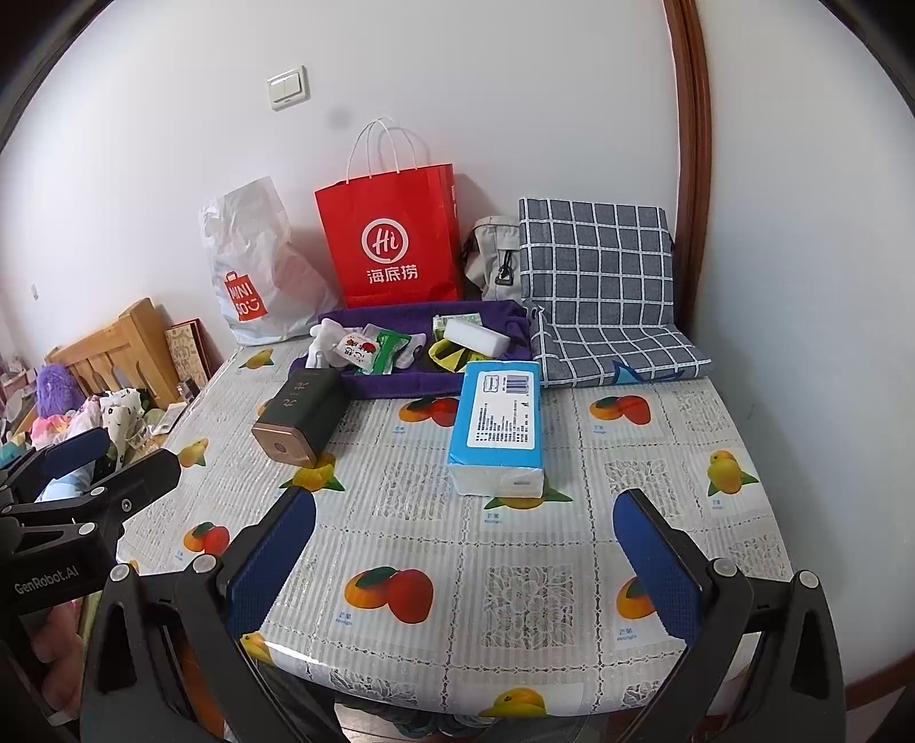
Query: A point further along the ray from the white soft toy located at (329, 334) past the blue tissue pack lies on which side of the blue tissue pack, left or right?
Result: Right.
Query: To slide the blue tissue pack horizontally in the image until it touches the white soft toy, which way does the blue tissue pack move, right or left?
Result: Left.
Query: If a torch held at the camera lights two identical objects, which ends up lit more strongly, the blue tissue pack or the white soft toy?
Result: The blue tissue pack.
